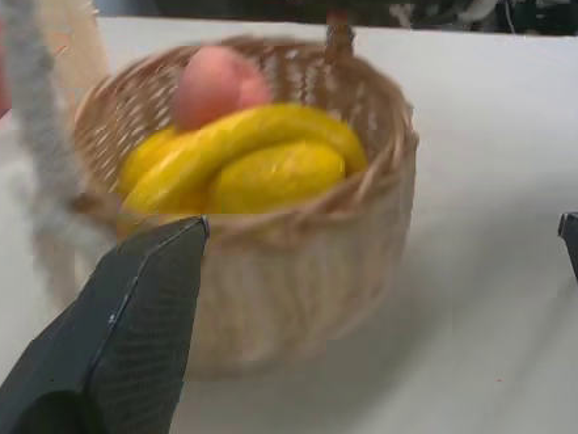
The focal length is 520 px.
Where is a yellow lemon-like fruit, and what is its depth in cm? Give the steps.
Position in the image: (274, 175)
Opposite edges: (207, 197), (342, 158)
Apparent size = sqrt((342 - 207)**2 + (197 - 158)**2) = 141 px
Physical size ~ 7.5 cm
Depth = focal length * physical size / apparent size = 520 * 7.5 / 141 = 27.7 cm
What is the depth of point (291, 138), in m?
0.284
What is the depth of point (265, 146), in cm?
27.9
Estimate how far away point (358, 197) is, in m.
0.232
